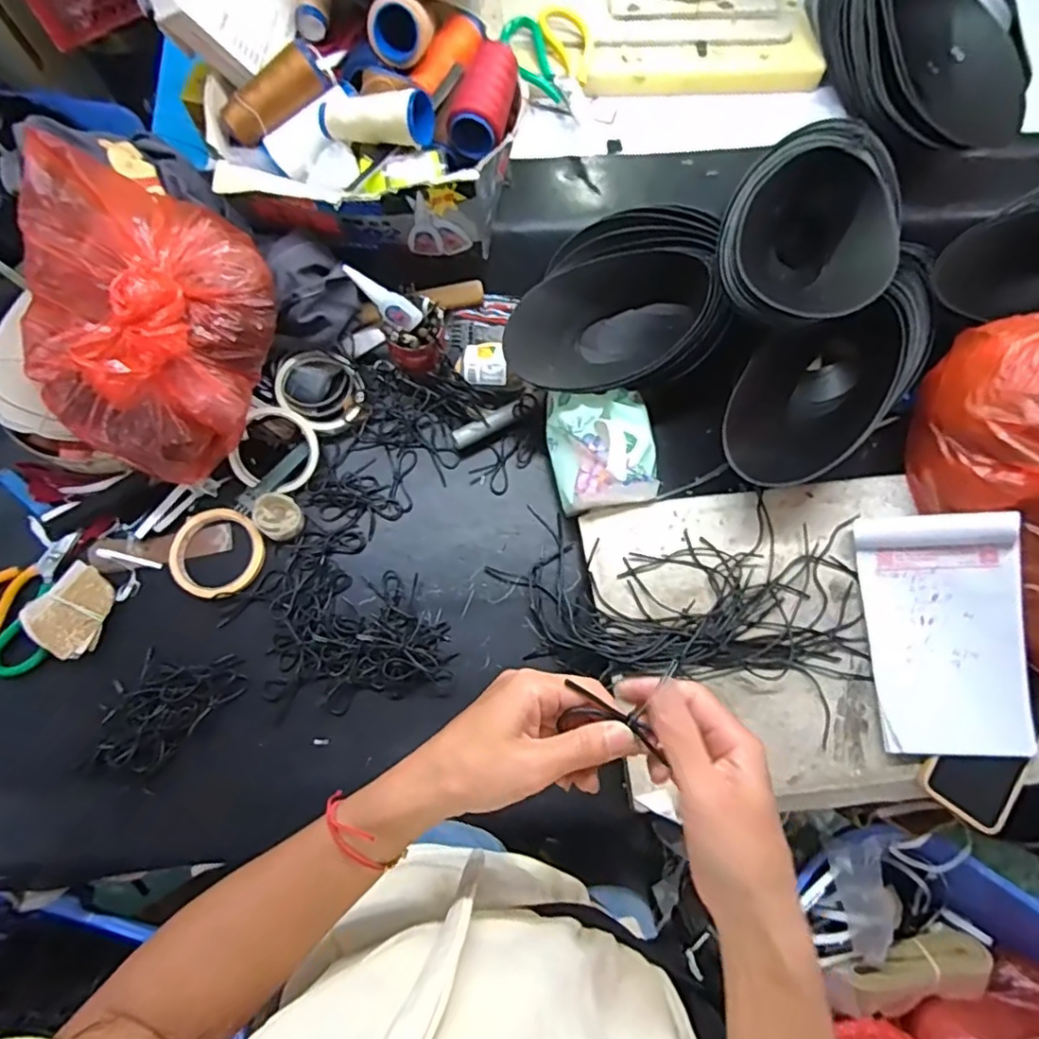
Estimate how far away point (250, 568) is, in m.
0.645
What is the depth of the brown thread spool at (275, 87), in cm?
59.1
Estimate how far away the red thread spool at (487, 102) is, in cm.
58.8
